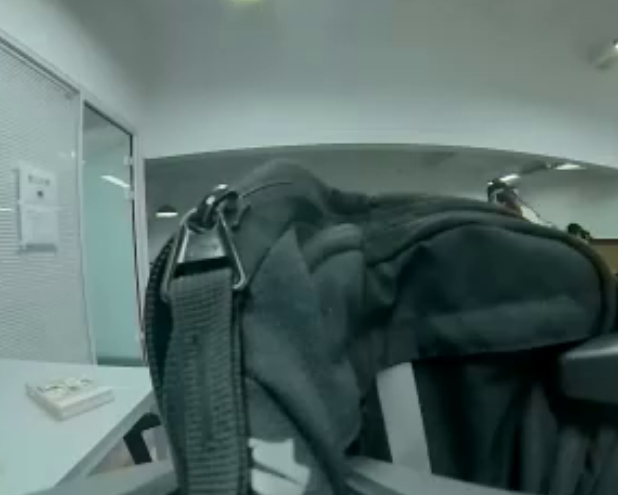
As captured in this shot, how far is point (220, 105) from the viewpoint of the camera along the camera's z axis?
2939 millimetres

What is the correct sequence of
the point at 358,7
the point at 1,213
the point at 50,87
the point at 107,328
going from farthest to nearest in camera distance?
the point at 358,7 → the point at 107,328 → the point at 50,87 → the point at 1,213

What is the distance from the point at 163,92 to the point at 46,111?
4.997 feet

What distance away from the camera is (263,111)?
2.964 m

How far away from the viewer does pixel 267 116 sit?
296.8 centimetres

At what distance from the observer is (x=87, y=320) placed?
6.161ft

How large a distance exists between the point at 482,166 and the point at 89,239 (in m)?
4.680

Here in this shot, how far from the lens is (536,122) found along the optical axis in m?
3.134

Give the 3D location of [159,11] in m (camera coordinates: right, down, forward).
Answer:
(-1.301, -2.269, 2.578)

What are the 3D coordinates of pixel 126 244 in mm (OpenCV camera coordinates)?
(-1645, -62, 2686)

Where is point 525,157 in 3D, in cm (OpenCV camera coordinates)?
(229.6, -98.5, 323.2)

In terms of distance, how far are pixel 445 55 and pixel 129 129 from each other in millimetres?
3085

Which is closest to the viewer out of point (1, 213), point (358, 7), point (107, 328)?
point (1, 213)

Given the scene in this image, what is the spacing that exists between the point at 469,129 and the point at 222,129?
2.363m

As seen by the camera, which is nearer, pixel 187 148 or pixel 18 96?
pixel 18 96

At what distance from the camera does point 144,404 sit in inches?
29.40

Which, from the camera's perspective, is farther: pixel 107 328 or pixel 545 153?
pixel 545 153

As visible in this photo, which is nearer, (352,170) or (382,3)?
(382,3)

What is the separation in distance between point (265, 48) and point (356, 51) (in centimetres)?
85.6

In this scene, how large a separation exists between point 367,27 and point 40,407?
145.57 inches

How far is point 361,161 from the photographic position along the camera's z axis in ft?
13.739

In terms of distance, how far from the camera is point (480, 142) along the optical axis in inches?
121.98

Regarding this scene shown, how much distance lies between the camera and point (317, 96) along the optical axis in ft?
9.806
